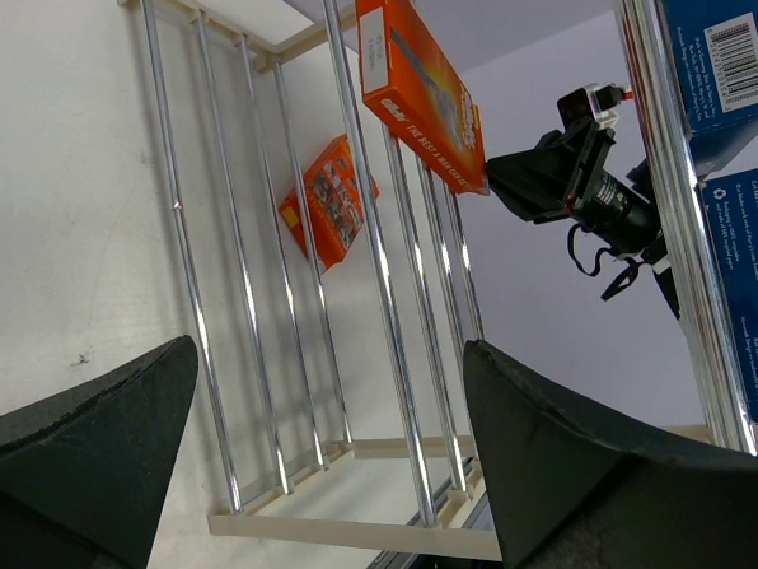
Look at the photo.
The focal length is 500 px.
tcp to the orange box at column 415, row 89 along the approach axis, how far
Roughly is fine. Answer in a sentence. Along the tool axis, the orange box at column 415, row 89 sits beyond the tool tip by 232 millimeters.
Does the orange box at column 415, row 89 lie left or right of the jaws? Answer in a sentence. To grasp the orange box at column 415, row 89, the jaws have to slide right.
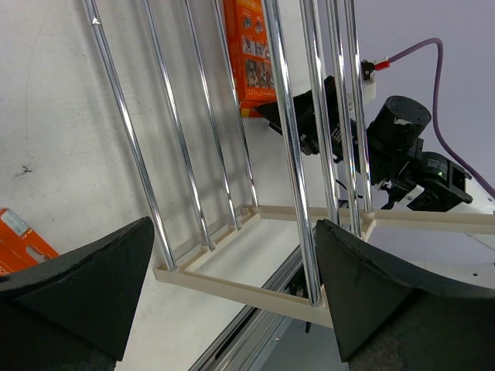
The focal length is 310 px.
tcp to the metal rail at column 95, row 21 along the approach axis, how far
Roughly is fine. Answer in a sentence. Along the tool axis, the metal rail at column 95, row 21 sits beyond the tool tip by 192 millimeters.
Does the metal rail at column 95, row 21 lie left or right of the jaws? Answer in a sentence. To grasp the metal rail at column 95, row 21, the jaws have to slide left.
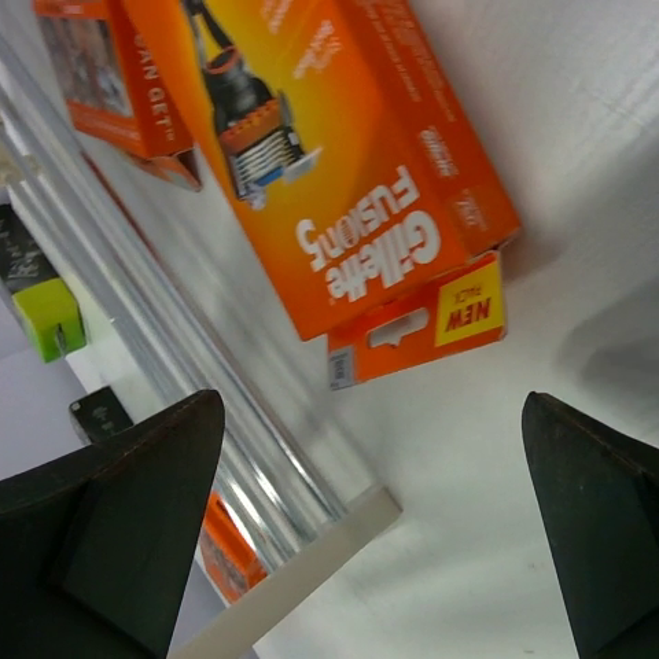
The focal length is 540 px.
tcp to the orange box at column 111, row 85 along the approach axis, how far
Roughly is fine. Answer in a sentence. Along the tool axis, the orange box at column 111, row 85 sits beyond the tool tip by 157 millimeters.
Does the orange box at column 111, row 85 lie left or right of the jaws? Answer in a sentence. To grasp the orange box at column 111, row 85, the jaws have to slide left.
